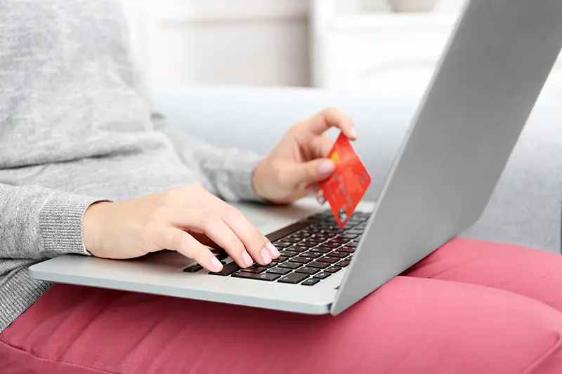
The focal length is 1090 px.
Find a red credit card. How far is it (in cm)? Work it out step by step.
Pixel: (345, 181)
Endpoints: (342, 132), (343, 227)
Size in pixels = √((343 - 342)² + (227 - 132)²) = 95 px
True size ≈ 8.8 cm
Distance from the camera = focal length · true size / size in pixels = 1090 · 8.8 / 95 = 101.0 cm
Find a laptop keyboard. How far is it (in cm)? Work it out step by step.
Pixel: (303, 251)
Endpoints: (185, 271), (362, 233)
Size in pixels = √((362 - 185)² + (271 - 233)²) = 181 px
True size ≈ 15.0 cm
Distance from the camera = focal length · true size / size in pixels = 1090 · 15.0 / 181 = 90.3 cm
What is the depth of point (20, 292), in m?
0.906
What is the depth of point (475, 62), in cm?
75.7
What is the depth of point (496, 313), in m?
0.769
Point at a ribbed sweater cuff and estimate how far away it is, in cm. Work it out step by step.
Pixel: (64, 223)
Endpoints: (57, 255), (71, 194)
Size in pixels = √((71 - 57)² + (255 - 194)²) = 63 px
True size ≈ 5.0 cm
Distance from the camera = focal length · true size / size in pixels = 1090 · 5.0 / 63 = 86.5 cm
